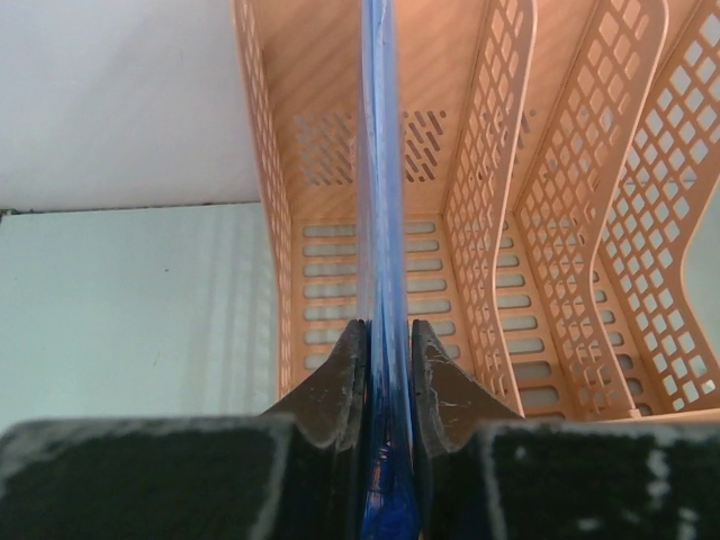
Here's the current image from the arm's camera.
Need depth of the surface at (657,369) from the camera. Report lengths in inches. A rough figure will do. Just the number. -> 16
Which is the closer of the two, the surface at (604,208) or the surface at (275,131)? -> surface at (604,208)
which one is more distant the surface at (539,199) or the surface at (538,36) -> surface at (539,199)
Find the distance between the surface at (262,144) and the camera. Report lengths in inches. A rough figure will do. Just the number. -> 13
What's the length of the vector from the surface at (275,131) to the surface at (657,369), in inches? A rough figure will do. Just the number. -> 15
